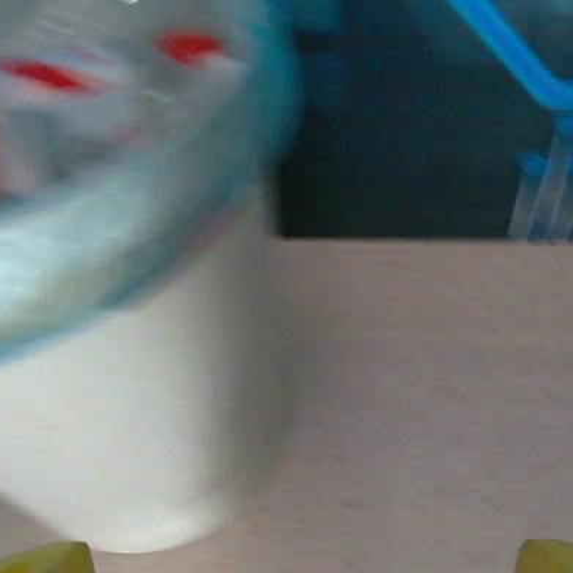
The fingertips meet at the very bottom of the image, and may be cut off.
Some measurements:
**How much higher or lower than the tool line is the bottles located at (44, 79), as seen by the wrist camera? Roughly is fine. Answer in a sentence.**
According to the wrist camera, the bottles located at (44, 79) sit relative to the claw's center line at 7 cm up.

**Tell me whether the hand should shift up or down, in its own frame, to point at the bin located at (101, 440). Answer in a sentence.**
For pointing at the bin located at (101, 440), the required vertical shift in the gripper's own frame is down.

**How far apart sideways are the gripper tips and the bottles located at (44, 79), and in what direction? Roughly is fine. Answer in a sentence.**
Centering the tool tip on the bottles located at (44, 79) calls for a sideways translation of 10 cm to the left.

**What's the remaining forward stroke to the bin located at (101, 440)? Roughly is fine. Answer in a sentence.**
The axial distance from the jaws to the bin located at (101, 440) is 16 cm.

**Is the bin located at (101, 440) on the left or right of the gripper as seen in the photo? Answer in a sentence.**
The bin located at (101, 440) lies to the gripper's left.

